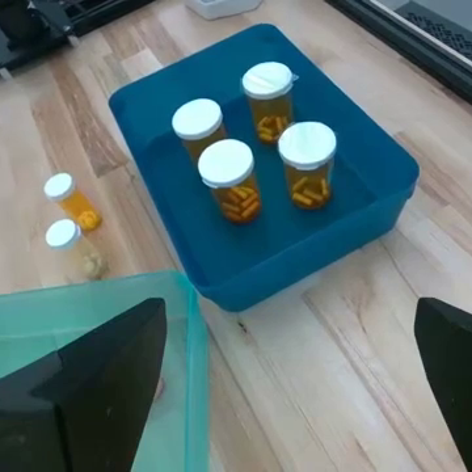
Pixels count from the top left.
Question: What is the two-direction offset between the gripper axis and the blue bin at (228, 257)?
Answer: Shift 2.7 cm to the left and 9.0 cm down.

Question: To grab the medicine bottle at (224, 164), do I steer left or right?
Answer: I'd say left.

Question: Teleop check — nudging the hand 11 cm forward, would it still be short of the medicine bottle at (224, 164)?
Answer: yep

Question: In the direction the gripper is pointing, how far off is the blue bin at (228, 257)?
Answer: Close to 25.3 cm.

